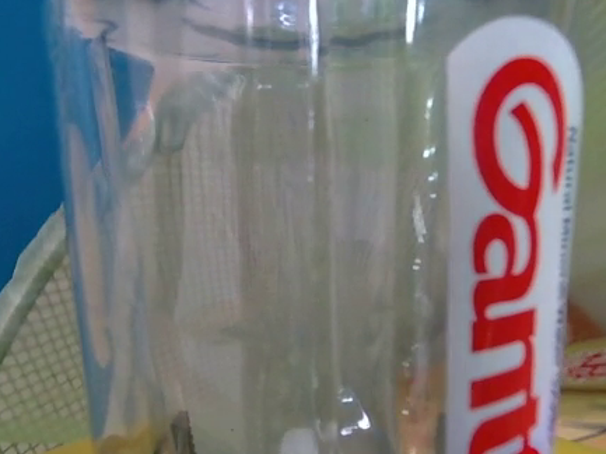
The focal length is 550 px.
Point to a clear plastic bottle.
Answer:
(307, 253)

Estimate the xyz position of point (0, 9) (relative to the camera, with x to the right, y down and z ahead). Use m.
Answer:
(-0.188, -0.136, 0.343)

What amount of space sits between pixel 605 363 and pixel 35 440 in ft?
0.569

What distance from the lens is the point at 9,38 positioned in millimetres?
350

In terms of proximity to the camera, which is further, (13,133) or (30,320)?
(13,133)

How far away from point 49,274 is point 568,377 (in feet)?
0.529

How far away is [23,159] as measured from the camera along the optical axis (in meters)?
0.375

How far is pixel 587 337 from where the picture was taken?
21.9 centimetres

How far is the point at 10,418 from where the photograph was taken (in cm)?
14.0

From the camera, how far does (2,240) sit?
37.4 cm

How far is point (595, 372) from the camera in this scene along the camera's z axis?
0.175 metres

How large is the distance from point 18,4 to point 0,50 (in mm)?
32

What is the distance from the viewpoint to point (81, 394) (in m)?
0.155

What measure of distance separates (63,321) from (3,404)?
0.082 ft

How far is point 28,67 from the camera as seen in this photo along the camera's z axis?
0.364 meters

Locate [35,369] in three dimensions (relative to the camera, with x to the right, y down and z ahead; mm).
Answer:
(-71, 38, 146)
